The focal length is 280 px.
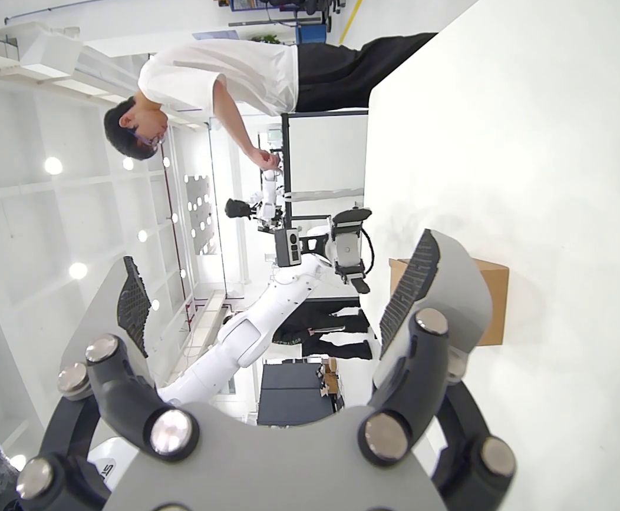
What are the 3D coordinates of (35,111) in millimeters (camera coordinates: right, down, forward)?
(-5979, -3129, 5228)

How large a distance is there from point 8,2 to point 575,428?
8.033 meters

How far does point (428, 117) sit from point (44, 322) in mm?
8084

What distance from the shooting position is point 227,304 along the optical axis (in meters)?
7.739

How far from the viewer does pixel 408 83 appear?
1.593 feet

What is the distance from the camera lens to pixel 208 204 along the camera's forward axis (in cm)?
735.8

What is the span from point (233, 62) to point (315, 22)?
184.67 inches

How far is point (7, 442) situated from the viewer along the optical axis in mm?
4735

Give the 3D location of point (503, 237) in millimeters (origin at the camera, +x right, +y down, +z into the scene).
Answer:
(193, -17, 294)

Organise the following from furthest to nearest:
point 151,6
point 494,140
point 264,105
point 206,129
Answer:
1. point 206,129
2. point 151,6
3. point 264,105
4. point 494,140

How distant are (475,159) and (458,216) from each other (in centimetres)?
7.4

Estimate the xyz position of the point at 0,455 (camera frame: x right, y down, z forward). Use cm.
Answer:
(-55.9, 36.7, 42.7)

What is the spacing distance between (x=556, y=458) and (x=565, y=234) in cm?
18.2

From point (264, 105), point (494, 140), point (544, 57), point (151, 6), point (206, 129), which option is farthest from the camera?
point (206, 129)

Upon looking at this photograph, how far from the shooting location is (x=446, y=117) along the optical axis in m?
0.380

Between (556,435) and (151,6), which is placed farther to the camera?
(151,6)

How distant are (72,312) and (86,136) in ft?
14.045

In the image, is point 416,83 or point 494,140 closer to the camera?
point 494,140

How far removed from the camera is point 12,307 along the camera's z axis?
4899 millimetres

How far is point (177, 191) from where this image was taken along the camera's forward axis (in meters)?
7.221

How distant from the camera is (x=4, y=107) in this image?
465.8cm

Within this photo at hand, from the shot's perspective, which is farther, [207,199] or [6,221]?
[207,199]

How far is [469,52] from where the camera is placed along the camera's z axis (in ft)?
1.038
